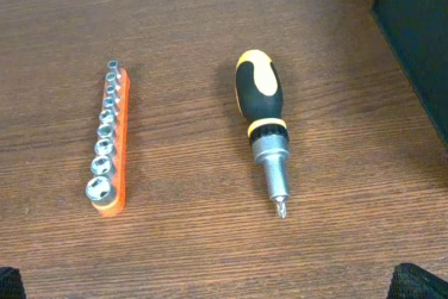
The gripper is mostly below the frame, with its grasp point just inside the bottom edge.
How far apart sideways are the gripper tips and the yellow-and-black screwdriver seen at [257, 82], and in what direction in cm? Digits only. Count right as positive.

3.2

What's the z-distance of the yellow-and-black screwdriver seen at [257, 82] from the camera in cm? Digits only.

24.8

